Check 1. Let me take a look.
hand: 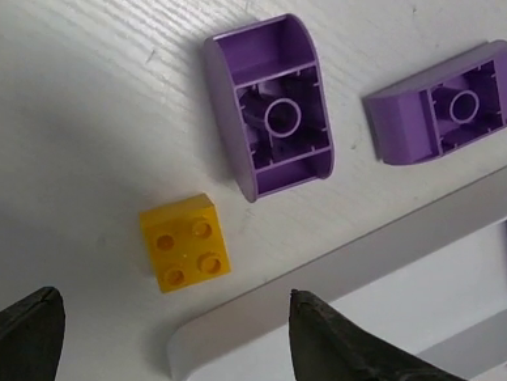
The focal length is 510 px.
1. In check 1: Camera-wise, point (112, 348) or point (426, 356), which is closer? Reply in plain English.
Of point (112, 348) and point (426, 356), the camera is closer to point (112, 348).
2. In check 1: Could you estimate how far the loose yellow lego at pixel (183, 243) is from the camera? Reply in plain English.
The range from the camera to the loose yellow lego at pixel (183, 243) is 209 millimeters.
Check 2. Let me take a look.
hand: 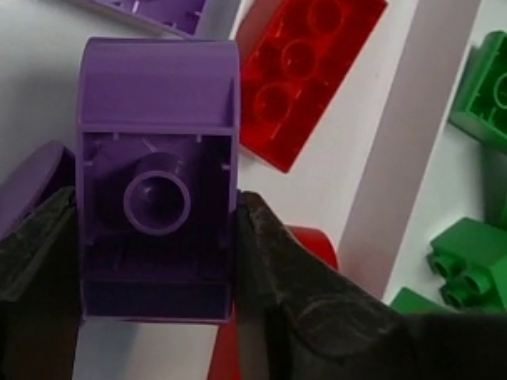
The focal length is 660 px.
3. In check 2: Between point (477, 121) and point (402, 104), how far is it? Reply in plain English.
The estimated distance from point (477, 121) to point (402, 104) is 26 millimeters.
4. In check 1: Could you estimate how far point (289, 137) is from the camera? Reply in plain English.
The distance between the camera and point (289, 137) comes out to 193 millimeters.
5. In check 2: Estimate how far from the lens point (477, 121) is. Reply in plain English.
Point (477, 121) sits 237 millimeters from the camera.
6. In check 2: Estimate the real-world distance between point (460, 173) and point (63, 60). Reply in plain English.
The distance from point (460, 173) to point (63, 60) is 161 millimeters.
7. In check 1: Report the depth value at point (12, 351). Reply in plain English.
Point (12, 351) is at a depth of 101 millimeters.
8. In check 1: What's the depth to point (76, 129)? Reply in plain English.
From the lens, point (76, 129) is about 203 millimeters away.
